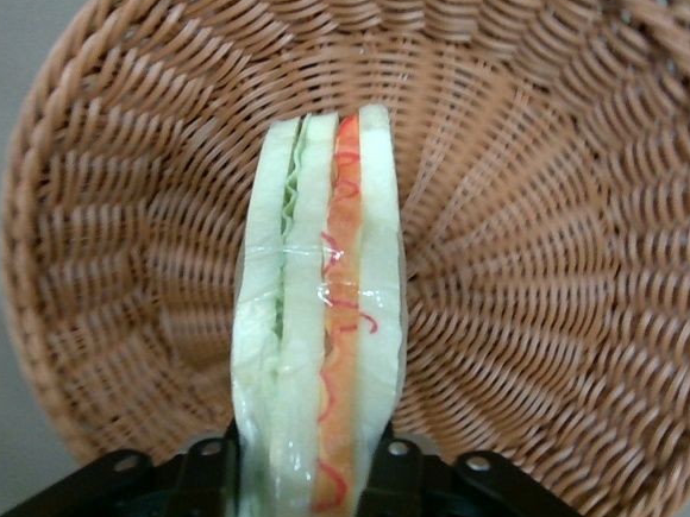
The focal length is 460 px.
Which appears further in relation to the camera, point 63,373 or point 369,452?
point 63,373

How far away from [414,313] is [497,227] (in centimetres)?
5.4

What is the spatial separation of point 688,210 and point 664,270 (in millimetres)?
28

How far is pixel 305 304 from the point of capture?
0.133 metres

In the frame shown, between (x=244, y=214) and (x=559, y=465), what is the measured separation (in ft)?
0.611

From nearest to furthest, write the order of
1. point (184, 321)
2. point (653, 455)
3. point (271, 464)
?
point (271, 464)
point (653, 455)
point (184, 321)

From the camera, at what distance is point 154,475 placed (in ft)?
0.369

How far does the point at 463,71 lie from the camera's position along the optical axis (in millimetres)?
189

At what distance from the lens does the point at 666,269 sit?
0.602 feet

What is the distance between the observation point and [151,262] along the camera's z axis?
8.68 inches

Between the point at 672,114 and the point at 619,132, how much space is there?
0.022m

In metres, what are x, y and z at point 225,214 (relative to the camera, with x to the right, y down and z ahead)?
(-0.054, -0.020, 0.211)

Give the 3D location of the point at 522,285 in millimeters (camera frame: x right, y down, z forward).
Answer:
(80, 12, 206)

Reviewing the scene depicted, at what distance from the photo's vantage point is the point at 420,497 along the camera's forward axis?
92 mm

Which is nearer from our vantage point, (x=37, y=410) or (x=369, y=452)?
(x=369, y=452)

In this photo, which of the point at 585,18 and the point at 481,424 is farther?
the point at 481,424

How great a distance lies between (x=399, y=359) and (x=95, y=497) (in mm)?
79

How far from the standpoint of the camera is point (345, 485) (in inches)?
4.61

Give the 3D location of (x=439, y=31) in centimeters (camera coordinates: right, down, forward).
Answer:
(3.7, -9.0, 18.2)

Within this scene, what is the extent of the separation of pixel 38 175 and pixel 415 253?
0.152 metres

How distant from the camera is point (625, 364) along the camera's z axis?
202 mm

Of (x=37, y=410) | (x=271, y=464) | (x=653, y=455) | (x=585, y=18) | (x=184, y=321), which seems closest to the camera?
(x=271, y=464)

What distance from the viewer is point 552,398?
8.70 inches
